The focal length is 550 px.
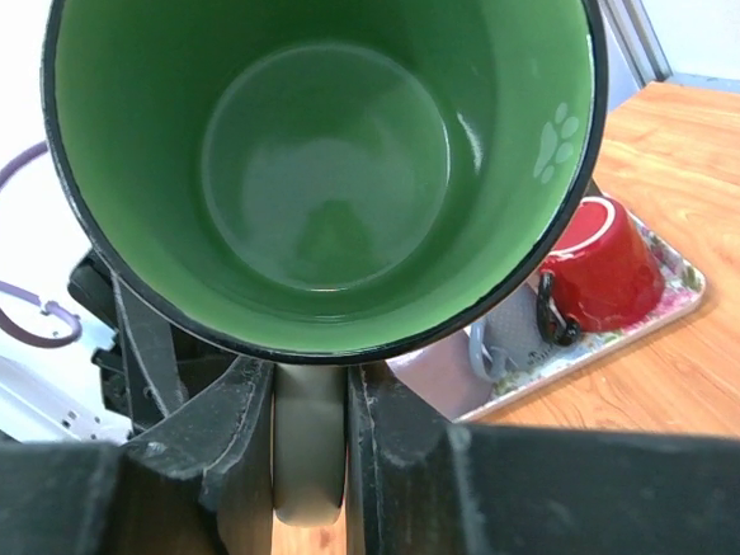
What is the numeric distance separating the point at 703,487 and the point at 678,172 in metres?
0.634

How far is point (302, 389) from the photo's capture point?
116 millimetres

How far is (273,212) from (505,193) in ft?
0.205

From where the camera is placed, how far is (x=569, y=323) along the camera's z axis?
0.486 metres

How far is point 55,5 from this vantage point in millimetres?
94

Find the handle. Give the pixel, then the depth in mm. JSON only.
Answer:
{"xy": [307, 460], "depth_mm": 116}

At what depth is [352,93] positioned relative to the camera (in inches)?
5.92

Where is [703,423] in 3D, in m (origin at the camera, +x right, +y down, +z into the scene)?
(0.220, 0.097, 0.385)

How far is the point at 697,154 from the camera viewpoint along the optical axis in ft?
1.930

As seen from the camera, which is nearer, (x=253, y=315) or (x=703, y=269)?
(x=253, y=315)

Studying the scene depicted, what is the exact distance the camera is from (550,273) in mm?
461

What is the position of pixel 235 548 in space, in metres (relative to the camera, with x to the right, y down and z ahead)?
(-0.016, 0.032, 0.063)

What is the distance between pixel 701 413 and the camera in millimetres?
391

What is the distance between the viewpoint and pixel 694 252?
49.5 cm

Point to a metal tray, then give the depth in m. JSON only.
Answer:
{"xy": [686, 288], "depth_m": 0.467}

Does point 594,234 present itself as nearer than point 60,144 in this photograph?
No

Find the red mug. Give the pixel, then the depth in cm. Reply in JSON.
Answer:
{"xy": [608, 264], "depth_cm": 44.7}

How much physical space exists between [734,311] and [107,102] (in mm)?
463

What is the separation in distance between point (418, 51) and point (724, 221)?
463mm

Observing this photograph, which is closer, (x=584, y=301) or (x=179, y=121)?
(x=179, y=121)
